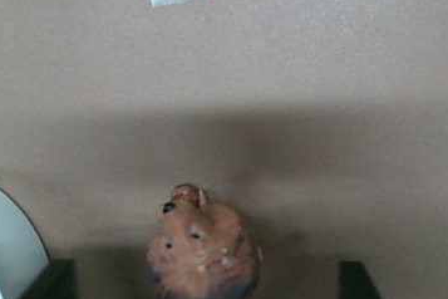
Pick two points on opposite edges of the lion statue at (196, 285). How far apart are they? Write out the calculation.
Physical span ≈ 3.2 cm
Edge pixels: (153, 285), (257, 285)
Span in pixels = 257 - 153 = 104 px
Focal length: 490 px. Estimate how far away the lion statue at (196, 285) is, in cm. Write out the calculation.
Depth = focal length · physical span / span in pixels = 490 · 3.2 / 104 = 15.1 cm
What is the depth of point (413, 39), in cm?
19.7
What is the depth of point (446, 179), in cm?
20.0
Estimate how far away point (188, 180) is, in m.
0.206
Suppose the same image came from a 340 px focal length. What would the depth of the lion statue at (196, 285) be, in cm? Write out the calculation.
Depth = focal length · physical span / span in pixels = 340 · 3.2 / 104 = 10.5 cm
